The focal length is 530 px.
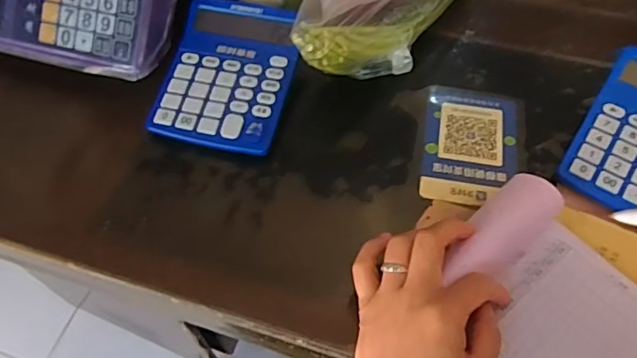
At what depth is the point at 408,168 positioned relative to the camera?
45.9 centimetres

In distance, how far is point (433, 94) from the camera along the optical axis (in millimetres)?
503

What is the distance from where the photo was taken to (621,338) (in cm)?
37.9

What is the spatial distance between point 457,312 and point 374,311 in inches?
2.26

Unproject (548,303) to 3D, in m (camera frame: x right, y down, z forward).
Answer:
(0.165, 0.089, 0.390)

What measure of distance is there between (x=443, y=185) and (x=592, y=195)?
4.56 inches

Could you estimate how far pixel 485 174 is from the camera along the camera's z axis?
456 mm

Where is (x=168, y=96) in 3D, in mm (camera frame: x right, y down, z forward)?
(-139, -77, 478)

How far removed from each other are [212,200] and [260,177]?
4.5 cm

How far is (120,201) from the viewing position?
17.66 inches

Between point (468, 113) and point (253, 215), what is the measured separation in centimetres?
22.0

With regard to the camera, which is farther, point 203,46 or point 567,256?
point 203,46

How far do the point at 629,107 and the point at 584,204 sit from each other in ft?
0.333

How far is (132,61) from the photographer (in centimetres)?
48.0

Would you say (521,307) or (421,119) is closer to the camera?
(521,307)

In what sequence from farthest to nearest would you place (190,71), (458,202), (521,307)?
(190,71)
(458,202)
(521,307)

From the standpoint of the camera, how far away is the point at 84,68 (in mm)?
488

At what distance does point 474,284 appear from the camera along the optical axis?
0.354 metres

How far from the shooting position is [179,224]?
436 millimetres

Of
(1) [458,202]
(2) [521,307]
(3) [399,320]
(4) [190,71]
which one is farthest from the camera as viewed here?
(4) [190,71]

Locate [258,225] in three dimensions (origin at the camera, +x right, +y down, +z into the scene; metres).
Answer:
(-0.050, 0.037, 0.435)

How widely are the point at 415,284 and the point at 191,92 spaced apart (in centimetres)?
26.9

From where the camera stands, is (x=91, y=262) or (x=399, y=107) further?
(x=399, y=107)
